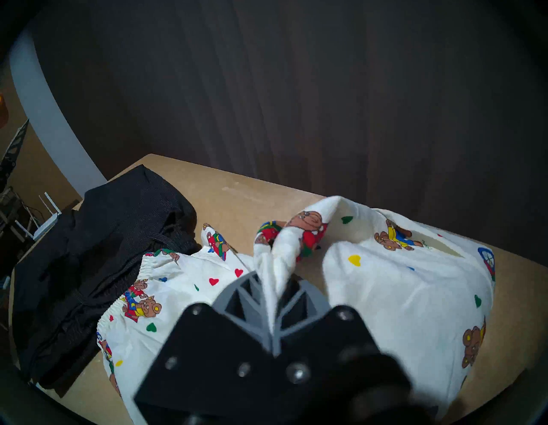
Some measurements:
- Say the depth of the spot at [446, 121]. Answer in millimetres.
- 514 millimetres.
- Compute the depth difference, the spot at [80, 212] minus the spot at [233, 332]. Answer in millimetres.
- 368 millimetres.
- Give me the difference in range between the spot at [193, 232] and the spot at [158, 309], the first being farther. Answer in millimetres.
- 125 millimetres.
- What distance is the spot at [174, 230] from the camera at? Answer in millimetres.
- 283 millimetres.
- i need the depth for the spot at [71, 262]
Answer in millimetres.
- 300 millimetres.
